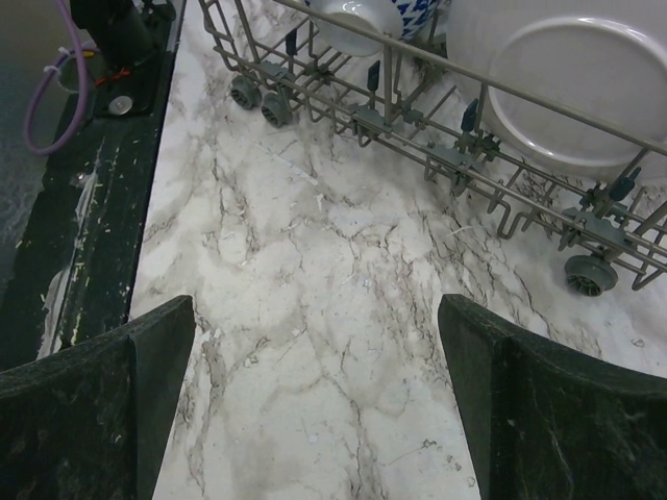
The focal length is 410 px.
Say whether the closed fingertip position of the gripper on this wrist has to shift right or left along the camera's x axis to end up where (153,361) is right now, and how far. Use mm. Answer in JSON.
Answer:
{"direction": "left", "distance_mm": 44}

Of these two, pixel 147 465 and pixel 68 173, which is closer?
pixel 147 465

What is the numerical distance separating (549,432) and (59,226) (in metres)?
0.468

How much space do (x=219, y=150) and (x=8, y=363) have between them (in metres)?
0.274

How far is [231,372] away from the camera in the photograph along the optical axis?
0.332 metres

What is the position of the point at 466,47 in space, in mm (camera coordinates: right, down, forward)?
(88, -137, 272)

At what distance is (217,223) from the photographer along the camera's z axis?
0.397 meters

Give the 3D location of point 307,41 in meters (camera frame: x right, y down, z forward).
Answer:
(-0.030, -0.233, 0.450)

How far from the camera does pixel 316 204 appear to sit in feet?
1.292

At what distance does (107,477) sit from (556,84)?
280 millimetres

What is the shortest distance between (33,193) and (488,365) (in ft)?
1.644

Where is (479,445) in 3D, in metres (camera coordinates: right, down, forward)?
(0.039, 0.053, 0.111)

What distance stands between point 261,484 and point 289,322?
0.121 meters

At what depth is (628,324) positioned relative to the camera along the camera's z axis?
315 millimetres

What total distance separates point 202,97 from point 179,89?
0.118 ft

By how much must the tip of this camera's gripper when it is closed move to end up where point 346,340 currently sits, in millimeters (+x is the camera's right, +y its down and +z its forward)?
(16, 53, 184)

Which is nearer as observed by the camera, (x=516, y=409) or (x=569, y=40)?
(x=516, y=409)

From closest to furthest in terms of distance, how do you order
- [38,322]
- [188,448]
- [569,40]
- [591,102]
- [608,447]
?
[608,447]
[569,40]
[591,102]
[188,448]
[38,322]

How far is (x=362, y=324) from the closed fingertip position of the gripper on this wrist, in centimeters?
19.5

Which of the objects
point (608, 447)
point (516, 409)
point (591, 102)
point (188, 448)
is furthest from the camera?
point (188, 448)

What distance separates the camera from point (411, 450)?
0.293 meters

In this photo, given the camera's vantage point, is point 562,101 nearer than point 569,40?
No

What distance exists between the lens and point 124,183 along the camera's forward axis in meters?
0.432

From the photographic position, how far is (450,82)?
44.5cm

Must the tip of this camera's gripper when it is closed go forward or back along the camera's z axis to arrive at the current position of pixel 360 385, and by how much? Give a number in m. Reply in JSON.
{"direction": "forward", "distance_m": 0.167}

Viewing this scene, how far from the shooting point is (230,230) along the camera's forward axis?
391 mm

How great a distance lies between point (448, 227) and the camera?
36.8cm
